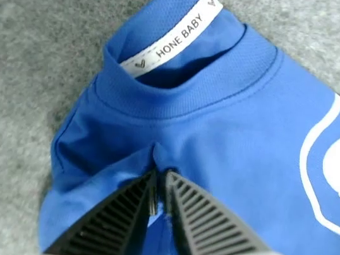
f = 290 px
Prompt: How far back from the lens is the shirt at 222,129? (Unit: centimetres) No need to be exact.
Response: 15cm

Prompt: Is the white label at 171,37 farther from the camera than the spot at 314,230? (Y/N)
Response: N

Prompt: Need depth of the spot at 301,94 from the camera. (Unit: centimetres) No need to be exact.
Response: 16cm

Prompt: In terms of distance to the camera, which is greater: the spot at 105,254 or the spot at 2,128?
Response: the spot at 2,128

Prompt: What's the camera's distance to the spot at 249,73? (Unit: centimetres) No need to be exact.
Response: 15cm

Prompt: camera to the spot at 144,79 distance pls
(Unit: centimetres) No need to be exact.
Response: 14cm

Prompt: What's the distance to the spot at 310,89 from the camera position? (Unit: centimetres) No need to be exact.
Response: 16cm

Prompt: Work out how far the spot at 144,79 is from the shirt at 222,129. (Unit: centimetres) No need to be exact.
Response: 5cm

